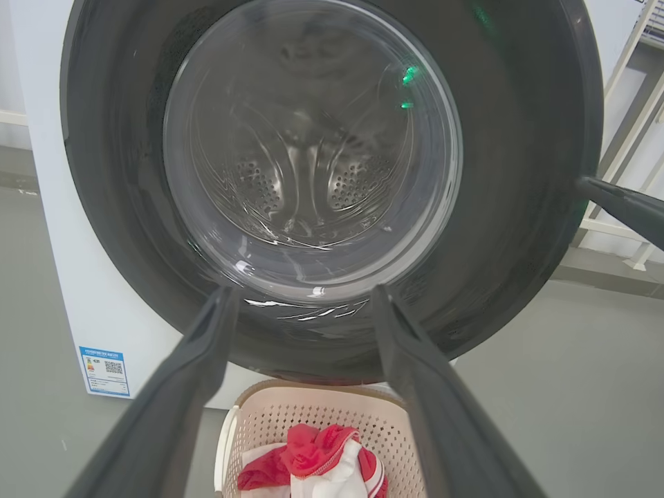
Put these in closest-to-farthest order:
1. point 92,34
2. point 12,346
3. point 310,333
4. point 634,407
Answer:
point 92,34 → point 310,333 → point 12,346 → point 634,407

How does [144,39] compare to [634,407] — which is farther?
[634,407]

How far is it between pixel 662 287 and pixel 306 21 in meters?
1.835

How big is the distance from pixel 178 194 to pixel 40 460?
46.8cm

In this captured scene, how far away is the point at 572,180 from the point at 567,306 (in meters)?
1.154

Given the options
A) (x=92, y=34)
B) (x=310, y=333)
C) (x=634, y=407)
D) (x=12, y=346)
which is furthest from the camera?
(x=634, y=407)

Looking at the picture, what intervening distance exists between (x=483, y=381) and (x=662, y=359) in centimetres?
69.0

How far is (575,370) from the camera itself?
3.036 ft

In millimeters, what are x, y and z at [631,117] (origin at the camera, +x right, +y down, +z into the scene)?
(1185, -520, 1365)

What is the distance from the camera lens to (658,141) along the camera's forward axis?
54.80 inches

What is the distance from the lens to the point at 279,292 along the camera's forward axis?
432 millimetres

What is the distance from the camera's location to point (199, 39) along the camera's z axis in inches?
11.83

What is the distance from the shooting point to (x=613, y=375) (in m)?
0.938

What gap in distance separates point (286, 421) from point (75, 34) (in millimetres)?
557

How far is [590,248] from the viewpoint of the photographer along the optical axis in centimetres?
161.9

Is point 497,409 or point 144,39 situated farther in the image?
point 497,409

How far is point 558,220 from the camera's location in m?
0.299

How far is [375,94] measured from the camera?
0.356 m

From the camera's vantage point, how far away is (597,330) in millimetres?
1129

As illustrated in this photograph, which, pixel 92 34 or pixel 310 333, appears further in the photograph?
pixel 310 333

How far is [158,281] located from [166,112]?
197 millimetres

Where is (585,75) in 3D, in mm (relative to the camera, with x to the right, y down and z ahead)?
(181, -124, 244)

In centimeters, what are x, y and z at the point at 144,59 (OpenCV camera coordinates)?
(-17.4, -17.7, 29.2)
